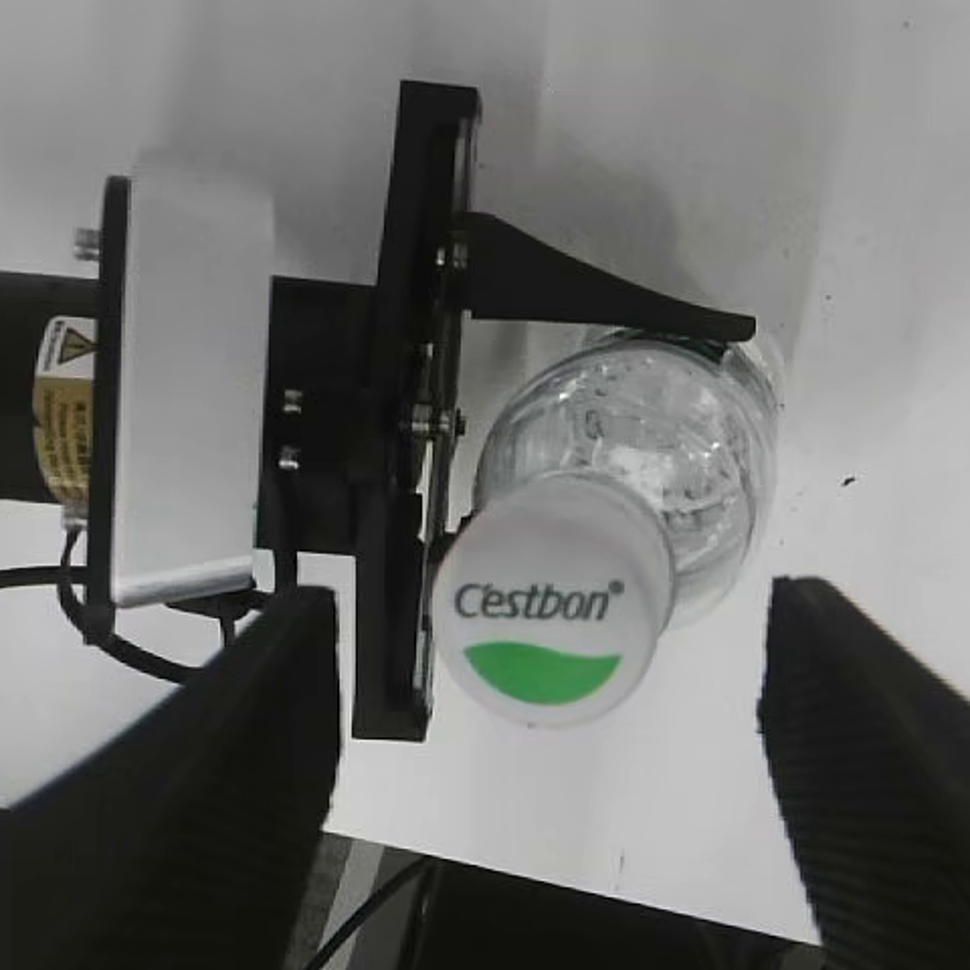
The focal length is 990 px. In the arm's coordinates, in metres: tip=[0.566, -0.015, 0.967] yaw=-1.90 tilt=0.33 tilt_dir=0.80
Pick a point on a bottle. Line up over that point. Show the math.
Bottle: pixel (661, 455)
Going straight down, the gripper lands at: (564, 641)
Error right in the picture ~ 0.002 m
Error up in the picture ~ 0.007 m
Picture right, in the arm's axes = (cos(yaw), sin(yaw)) = (cos(-1.90), sin(-1.90)) = (-0.323, -0.946)
Picture up, in the arm's axes = (-sin(yaw), cos(yaw)) = (0.946, -0.323)
Move = error right * picture right + error up * picture up = 0.002 * (-0.323, -0.946) + 0.007 * (0.946, -0.323) = (0.006, -0.004) m
Target = tip + move = (0.566, -0.015) + (0.006, -0.004) = (0.572, -0.019) m
Length of the move = sqrt(0.006**2 + (-0.004)**2) = 0.007 m
Lined up before the move (within 0.02 m)? 0.007 < 0.02, so yes
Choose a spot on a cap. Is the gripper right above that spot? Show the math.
Cap: pixel (542, 619)
Going straight down, the gripper lands at: (564, 641)
Error right in the picture ~ -0.002 m
Error up in the picture ~ 0.003 m
Picture right, in the arm's axes = (cos(yaw), sin(yaw)) = (cos(-1.90), sin(-1.90)) = (-0.323, -0.946)
Picture up, in the arm's axes = (-sin(yaw), cos(yaw)) = (0.946, -0.323)
Move = error right * picture right + error up * picture up = -0.002 * (-0.323, -0.946) + 0.003 * (0.946, -0.323) = (0.003, 0.001) m
Target = tip + move = (0.566, -0.015) + (0.003, 0.001) = (0.569, -0.014) m
Length of the move = sqrt(0.003**2 + 0.001**2) = 0.003 m
Lined up (within 0.02 m)? 0.003 < 0.02, so yes
